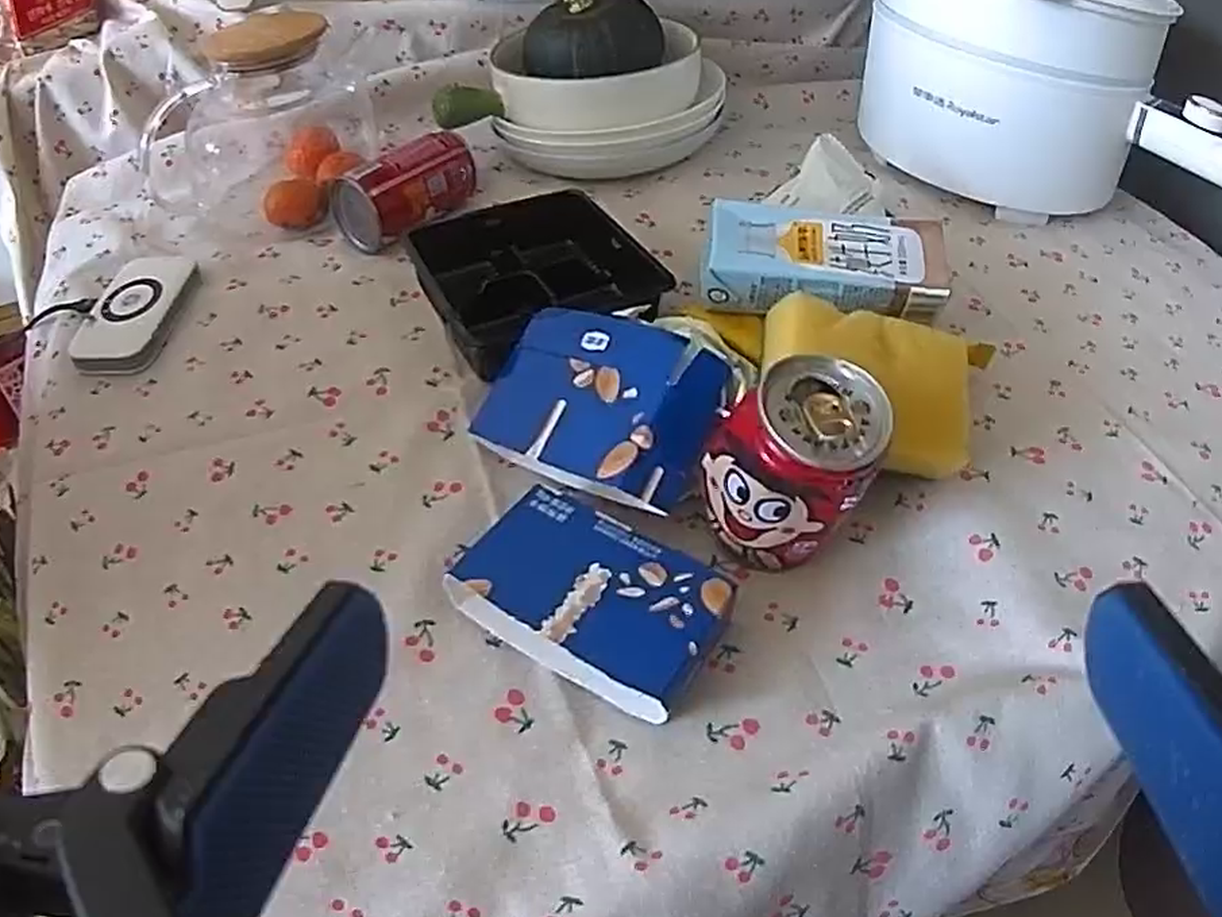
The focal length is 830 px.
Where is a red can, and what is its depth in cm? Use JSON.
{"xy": [794, 455], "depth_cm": 26.3}
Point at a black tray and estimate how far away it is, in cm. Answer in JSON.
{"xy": [516, 237], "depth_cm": 47.0}
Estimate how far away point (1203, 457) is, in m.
0.381
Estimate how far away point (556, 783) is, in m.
0.246
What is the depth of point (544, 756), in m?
0.252
